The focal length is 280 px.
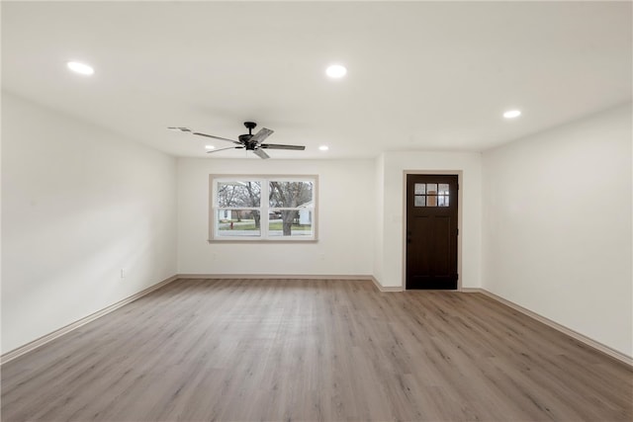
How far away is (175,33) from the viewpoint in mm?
1689

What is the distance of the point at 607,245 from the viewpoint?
284cm

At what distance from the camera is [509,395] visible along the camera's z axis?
2104mm

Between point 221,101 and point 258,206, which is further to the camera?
point 258,206

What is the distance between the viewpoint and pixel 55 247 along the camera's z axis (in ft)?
10.1

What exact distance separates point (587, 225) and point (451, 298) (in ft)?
6.96

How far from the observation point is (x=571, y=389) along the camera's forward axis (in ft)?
7.14

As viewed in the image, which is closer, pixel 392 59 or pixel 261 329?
pixel 392 59

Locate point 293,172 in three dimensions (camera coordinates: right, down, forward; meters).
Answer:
(-0.48, -0.80, 5.78)

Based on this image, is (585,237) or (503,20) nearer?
(503,20)

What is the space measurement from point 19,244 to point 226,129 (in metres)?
2.43

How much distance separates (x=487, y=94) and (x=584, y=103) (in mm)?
1058

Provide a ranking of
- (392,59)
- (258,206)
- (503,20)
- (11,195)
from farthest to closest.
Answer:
(258,206), (11,195), (392,59), (503,20)

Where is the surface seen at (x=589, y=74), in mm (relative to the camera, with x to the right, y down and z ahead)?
(2120, -1058, 2146)

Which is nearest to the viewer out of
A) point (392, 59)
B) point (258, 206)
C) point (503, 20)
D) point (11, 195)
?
point (503, 20)

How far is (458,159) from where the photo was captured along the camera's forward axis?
16.5 feet

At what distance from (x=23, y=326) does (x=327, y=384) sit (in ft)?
9.88

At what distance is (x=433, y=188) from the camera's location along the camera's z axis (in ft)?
16.7

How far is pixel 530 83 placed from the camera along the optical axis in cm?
231

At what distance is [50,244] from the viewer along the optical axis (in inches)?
118

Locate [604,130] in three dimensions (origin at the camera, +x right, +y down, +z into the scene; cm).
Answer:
(301, -84, 289)

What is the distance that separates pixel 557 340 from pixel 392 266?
237 cm

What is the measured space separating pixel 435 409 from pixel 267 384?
4.13 feet
